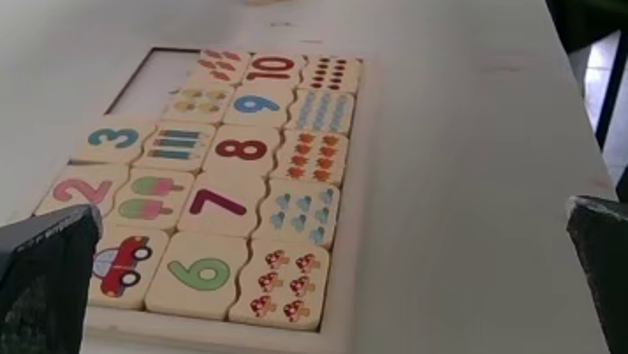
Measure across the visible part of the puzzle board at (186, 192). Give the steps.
True size ≈ 12.1 cm
Endpoints: (57, 178), (363, 212)
Size in pixels = √((363 - 57)² + (212 - 178)²) = 308 px
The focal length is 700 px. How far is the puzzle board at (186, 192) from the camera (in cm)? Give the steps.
Depth = focal length · true size / size in pixels = 700 · 12.1 / 308 = 27.5 cm
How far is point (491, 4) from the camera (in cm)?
42.4
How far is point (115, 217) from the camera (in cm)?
25.3
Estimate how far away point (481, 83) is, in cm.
34.2
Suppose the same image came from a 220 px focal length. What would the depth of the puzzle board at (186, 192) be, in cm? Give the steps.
Depth = focal length · true size / size in pixels = 220 · 12.1 / 308 = 8.6 cm
